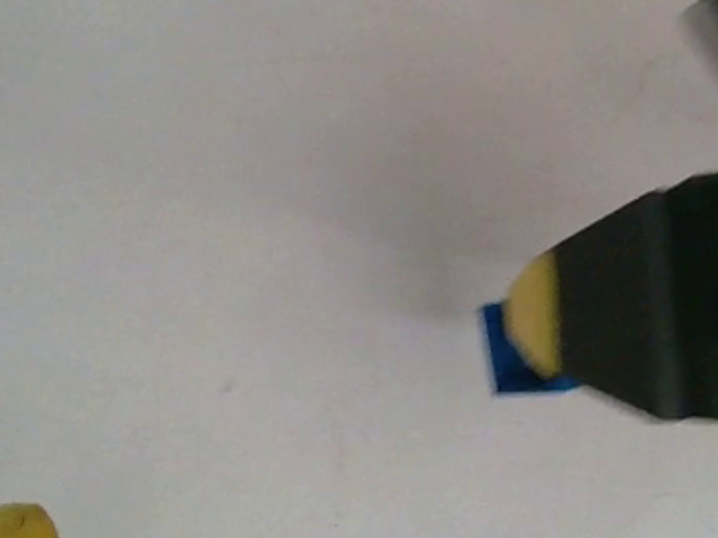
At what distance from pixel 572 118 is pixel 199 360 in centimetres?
21.1

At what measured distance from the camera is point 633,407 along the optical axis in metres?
0.197

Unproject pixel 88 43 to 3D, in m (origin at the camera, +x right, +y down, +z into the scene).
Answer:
(-0.094, -0.079, 0.287)

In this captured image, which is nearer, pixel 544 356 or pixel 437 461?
pixel 544 356

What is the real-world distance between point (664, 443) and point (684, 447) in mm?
14

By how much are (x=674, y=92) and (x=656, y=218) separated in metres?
0.250

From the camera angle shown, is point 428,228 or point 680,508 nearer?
point 428,228

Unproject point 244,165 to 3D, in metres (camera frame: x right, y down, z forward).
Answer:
(-0.042, -0.039, 0.304)

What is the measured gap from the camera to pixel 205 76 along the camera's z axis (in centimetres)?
30.3

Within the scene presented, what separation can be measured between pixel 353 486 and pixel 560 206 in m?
0.159

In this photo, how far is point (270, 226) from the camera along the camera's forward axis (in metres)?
0.303

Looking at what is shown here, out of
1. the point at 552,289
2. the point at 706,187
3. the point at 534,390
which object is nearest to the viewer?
the point at 706,187

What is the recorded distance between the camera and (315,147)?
1.040ft

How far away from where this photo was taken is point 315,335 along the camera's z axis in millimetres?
303

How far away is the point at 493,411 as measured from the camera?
1.080 feet

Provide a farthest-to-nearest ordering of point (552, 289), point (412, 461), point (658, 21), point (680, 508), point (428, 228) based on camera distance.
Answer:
point (658, 21) → point (680, 508) → point (428, 228) → point (412, 461) → point (552, 289)

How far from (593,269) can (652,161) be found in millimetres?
215

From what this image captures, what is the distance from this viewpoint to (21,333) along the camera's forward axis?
0.263 meters

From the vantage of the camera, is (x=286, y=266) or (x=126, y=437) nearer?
(x=126, y=437)

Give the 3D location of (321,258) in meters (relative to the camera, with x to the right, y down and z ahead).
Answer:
(-0.014, -0.004, 0.310)

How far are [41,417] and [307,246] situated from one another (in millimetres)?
107

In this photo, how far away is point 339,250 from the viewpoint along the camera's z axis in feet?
1.029

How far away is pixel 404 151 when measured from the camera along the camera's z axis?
1.094ft
